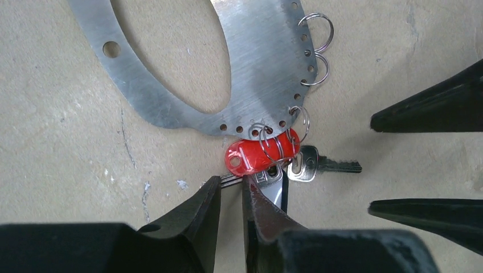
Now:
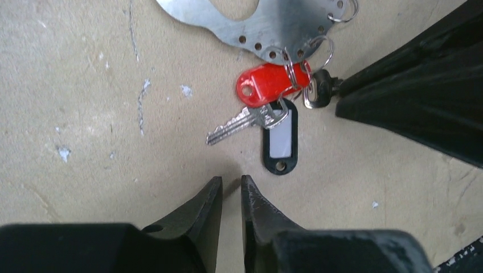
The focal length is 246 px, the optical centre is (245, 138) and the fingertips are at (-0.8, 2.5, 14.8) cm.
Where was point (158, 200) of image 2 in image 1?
out of view
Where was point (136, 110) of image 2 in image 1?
[142, 210]
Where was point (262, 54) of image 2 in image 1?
[245, 135]
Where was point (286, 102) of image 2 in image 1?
[276, 166]
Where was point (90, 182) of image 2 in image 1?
out of view
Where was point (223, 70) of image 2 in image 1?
[212, 158]
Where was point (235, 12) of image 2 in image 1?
[212, 106]
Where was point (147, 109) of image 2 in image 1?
[151, 207]
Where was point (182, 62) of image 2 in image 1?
[174, 160]
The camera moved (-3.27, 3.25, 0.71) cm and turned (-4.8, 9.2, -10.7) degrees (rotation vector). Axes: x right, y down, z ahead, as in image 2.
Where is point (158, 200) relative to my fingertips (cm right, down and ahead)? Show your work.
Match in image 1: out of view, so can't triangulate
Depth ≈ 14.3 cm
Right of the camera = (x - centre x) * depth / focal length = (158 - 245) * 14.3 / 246 = -5.1 cm
Down from the camera = (y - centre y) * depth / focal length = (200 - 138) * 14.3 / 246 = 3.6 cm
Offset = (right, down, depth) - fingertips = (-5.1, 3.6, 14.3) - (-0.8, 2.5, 14.8) = (-4.3, 1.1, -0.5) cm
Is that point where the fingertips would close? maybe
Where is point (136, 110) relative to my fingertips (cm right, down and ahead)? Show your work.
Match in image 1: (142, 210)
Lens distortion: small
Corrected for the turn = (142, 210) rotated by (4.8, -9.2, 10.7) degrees = (84, 168)
Disparity in y = 168 - 110 = 58 px
Pixels from centre = 168 - 138 = 30 px
Depth = (focal length * move down - pixels from centre * move ahead) / disparity = (246 * 3.25 - 30 * 0.71) / 58 = (799.5 - 21.3) / 58 = 778.2 / 58 = 13.4 cm
Right of the camera = (x - centre x) * depth / focal length = (136 - 245) * 13.4 / 246 = -5.9 cm
Down from the camera = (y - centre y) * depth / focal length = (110 - 138) * 13.4 / 246 = -1.5 cm
Offset = (right, down, depth) - fingertips = (-5.9, -1.5, 13.4) - (-0.8, 2.5, 14.8) = (-5.1, -4.0, -1.4) cm
Is that point where the fingertips would close? no
